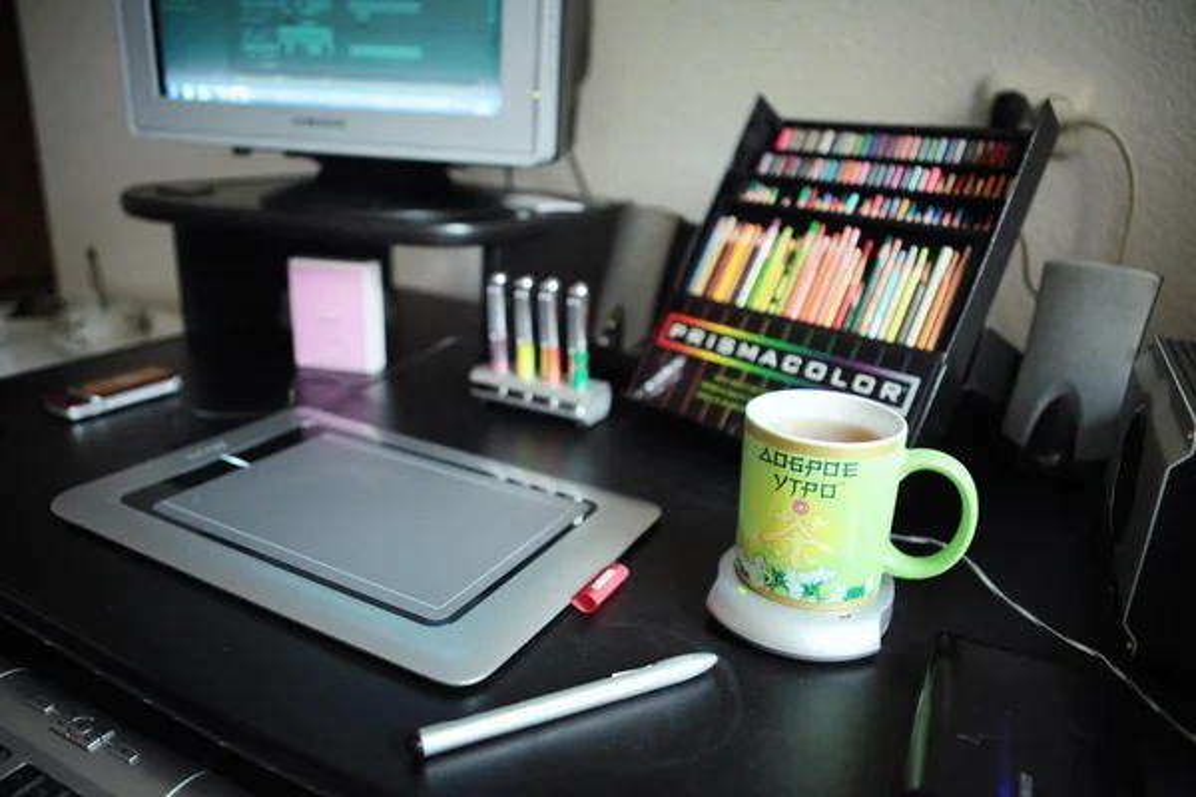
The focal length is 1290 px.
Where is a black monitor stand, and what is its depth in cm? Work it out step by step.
Location: (337, 228)
Edge pixels: (182, 283), (616, 204)
Span in the image = sqrt((616 - 182)^2 + (283 - 204)^2) = 441 px
Physical span: about 32.5 cm
Distance from the camera = focal length * physical span / span in the image = 1290 * 32.5 / 441 = 95.1 cm
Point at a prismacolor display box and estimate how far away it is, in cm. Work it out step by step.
Location: (842, 267)
Edge pixels: (626, 391), (1057, 132)
Span in the image = sqrt((1057 - 626)^2 + (391 - 132)^2) = 503 px
Physical span: about 30.5 cm
Distance from the camera = focal length * physical span / span in the image = 1290 * 30.5 / 503 = 78.2 cm
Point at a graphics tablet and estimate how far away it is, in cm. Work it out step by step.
Location: (371, 534)
Edge pixels: (66, 493), (598, 570)
Span in the image = sqrt((598 - 66)^2 + (570 - 493)^2) = 538 px
Physical span: about 29.3 cm
Distance from the camera = focal length * physical span / span in the image = 1290 * 29.3 / 538 = 70.3 cm
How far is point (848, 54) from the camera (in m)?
0.930
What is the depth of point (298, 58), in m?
0.917
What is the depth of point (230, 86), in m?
0.937
